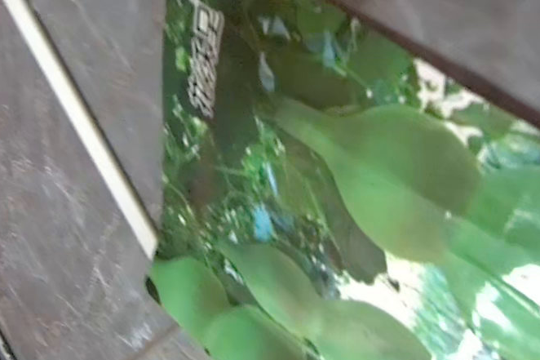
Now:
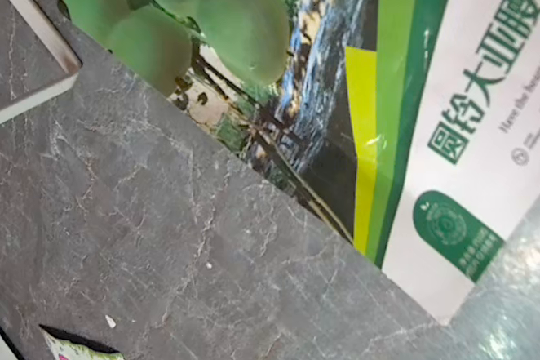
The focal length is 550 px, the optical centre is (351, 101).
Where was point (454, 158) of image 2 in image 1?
out of view
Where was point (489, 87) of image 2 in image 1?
out of view
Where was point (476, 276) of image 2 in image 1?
out of view
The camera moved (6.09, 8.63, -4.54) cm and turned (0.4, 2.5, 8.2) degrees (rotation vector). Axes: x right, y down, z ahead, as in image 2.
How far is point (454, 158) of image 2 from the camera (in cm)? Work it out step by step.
Same point in image 1: out of view, so can't triangulate
Estimated depth ≈ 14.9 cm
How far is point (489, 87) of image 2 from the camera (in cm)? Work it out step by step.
Same point in image 1: out of view, so can't triangulate
Estimated depth ≈ 13.7 cm
